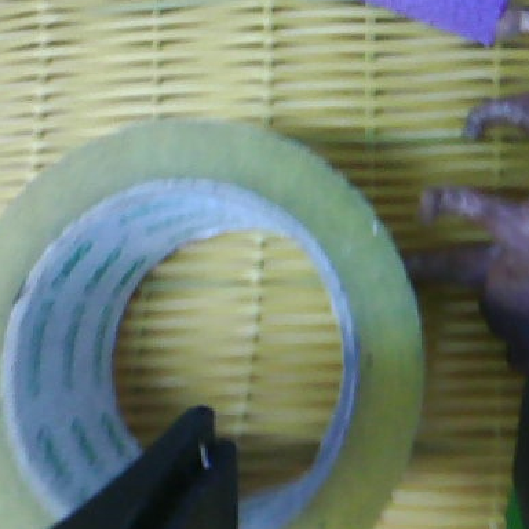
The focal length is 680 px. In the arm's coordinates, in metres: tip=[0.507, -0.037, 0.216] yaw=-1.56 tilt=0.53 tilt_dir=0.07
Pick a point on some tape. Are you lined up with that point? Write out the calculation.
Tape: at (39, 437)
Where the gripper would land: (379, 438)
Offset right in the picture ~ -0.080 m
Offset up in the picture ~ 0.002 m
Picture right, in the arm's axes = (cos(yaw), sin(yaw)) = (cos(-1.56), sin(-1.56)) = (0.011, -1.000)
Picture up, in the arm's axes = (-sin(yaw), cos(yaw)) = (1.000, 0.011)
Move = offset right * picture right + offset up * picture up = -0.080 * (0.011, -1.000) + 0.002 * (1.000, 0.011) = (0.001, 0.080) m
Goal = tip + move = (0.507, -0.037) + (0.001, 0.080) = (0.508, 0.043) m
Length of the move = sqrt(0.001**2 + 0.080**2) = 0.080 m
Lined up (within 0.02 m)? 0.080 >= 0.02, so no
